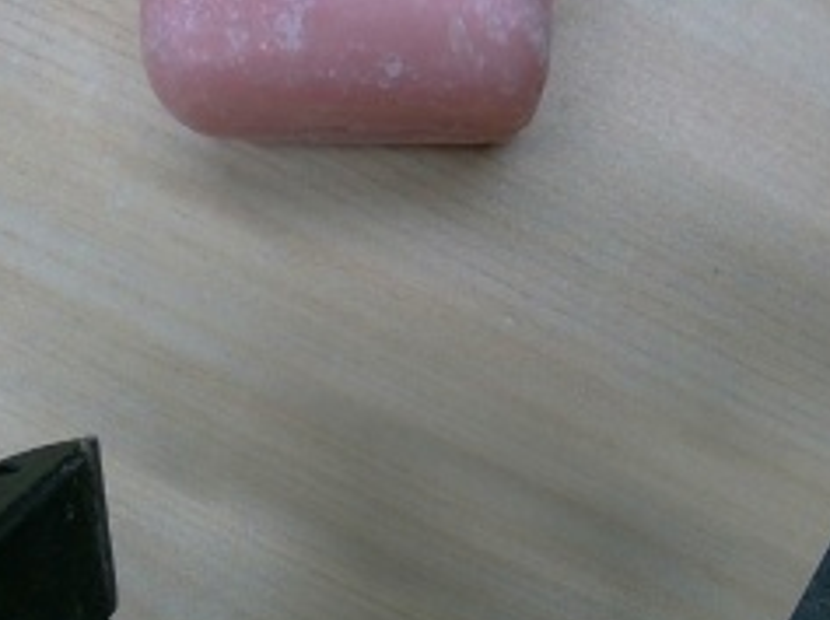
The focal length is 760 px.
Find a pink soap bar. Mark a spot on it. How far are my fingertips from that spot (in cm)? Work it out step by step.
Where the fingertips would meet: at (471, 475), depth ≈ 11.2 cm
Pink soap bar: at (274, 68), depth ≈ 9.6 cm
Ahead = object depth − fingertip depth = 9.6 − 11.2 = -1.6 cm
Right of the fingertips ≈ -2.6 cm
Down from the fingertips ≈ -5.3 cm
Straight-line distance = √(ahead² + right² + down²) = √((-1.6)² + (-2.6)² + (-5.3)²) = 6.1 cm
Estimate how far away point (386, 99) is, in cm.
9.9
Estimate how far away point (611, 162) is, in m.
0.13
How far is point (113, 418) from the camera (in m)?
0.13
